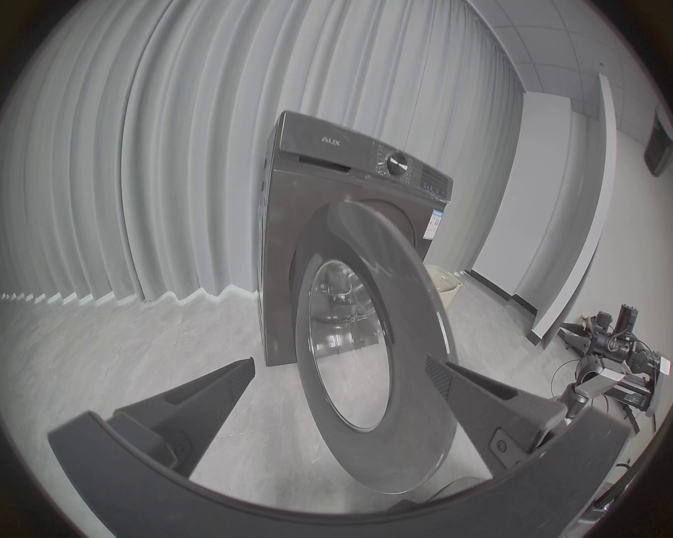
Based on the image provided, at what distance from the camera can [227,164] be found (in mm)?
681

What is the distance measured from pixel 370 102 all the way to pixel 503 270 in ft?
8.081

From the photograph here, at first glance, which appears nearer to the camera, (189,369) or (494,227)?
(189,369)

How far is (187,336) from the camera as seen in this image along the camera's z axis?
667 mm

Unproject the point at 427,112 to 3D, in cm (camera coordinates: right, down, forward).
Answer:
(60.5, -102.8, 88.0)

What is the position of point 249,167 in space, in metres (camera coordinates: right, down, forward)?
(-0.386, -0.453, 0.708)

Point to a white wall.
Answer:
(523, 210)

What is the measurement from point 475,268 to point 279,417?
284.6cm

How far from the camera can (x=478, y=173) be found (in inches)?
52.95

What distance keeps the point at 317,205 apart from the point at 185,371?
79.0 cm

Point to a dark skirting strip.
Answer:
(500, 287)

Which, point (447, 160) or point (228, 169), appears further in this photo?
point (447, 160)

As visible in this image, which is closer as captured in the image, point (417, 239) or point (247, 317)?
point (417, 239)

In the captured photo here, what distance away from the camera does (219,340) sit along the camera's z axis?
2.337 ft

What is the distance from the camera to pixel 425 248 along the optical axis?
0.652m

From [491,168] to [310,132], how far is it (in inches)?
84.59

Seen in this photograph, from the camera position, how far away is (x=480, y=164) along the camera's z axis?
129.9cm

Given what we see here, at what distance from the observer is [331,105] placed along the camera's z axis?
0.710 m

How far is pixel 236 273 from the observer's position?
96.5 cm

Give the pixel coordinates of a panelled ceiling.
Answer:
(553, 62)
